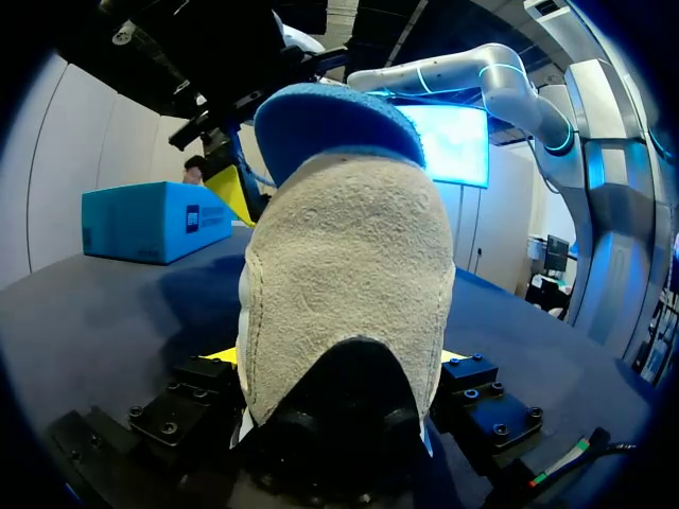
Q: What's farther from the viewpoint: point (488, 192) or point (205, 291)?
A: point (488, 192)
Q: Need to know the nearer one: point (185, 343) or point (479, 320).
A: point (185, 343)
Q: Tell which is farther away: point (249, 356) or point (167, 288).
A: point (167, 288)
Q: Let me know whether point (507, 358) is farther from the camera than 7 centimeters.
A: yes
